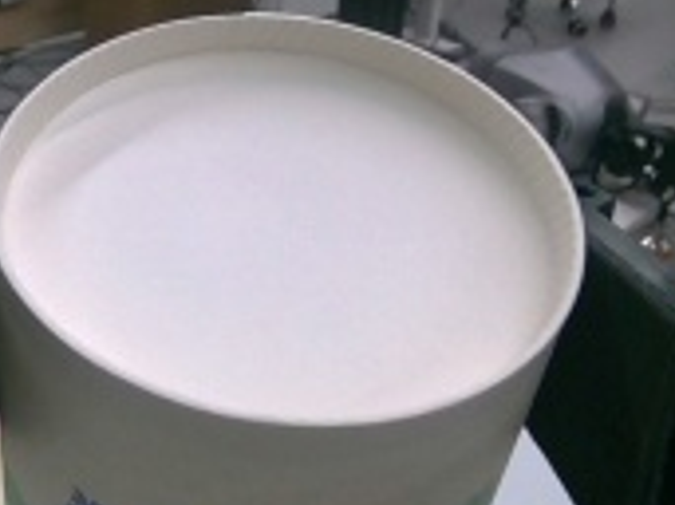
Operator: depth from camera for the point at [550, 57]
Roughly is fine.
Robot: 2.0 m
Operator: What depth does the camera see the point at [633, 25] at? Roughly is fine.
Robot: 3.2 m
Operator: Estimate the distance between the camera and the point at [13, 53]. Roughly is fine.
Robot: 2.6 m
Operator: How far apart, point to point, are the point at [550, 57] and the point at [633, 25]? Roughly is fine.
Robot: 1.3 m
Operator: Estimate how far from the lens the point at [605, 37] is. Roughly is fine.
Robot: 3.0 m
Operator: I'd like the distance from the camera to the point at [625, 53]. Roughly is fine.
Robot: 2.9 m
